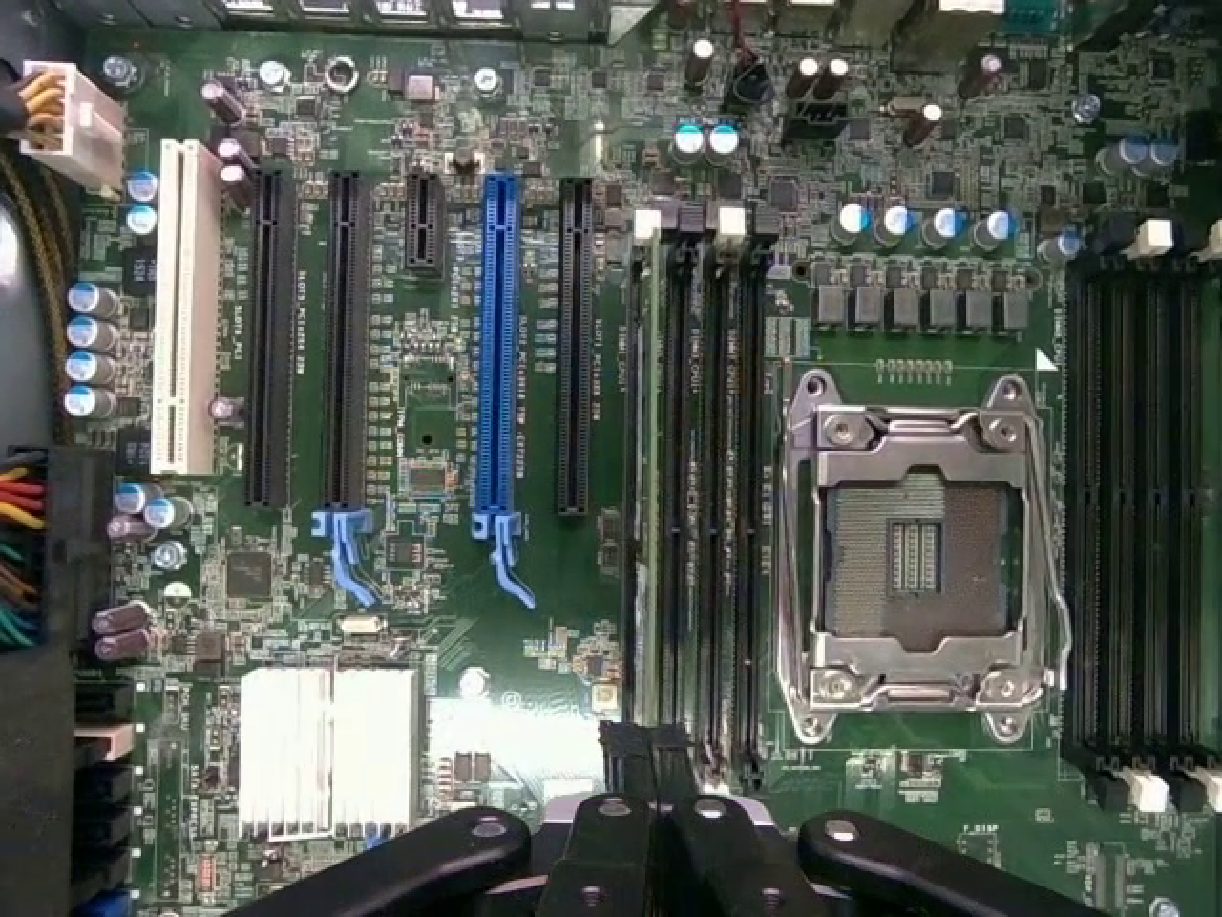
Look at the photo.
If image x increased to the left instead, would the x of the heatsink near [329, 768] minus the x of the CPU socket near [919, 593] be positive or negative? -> positive
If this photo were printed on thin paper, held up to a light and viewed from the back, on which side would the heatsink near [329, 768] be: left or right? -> right
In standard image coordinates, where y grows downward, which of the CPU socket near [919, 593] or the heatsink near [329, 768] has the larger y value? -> the heatsink
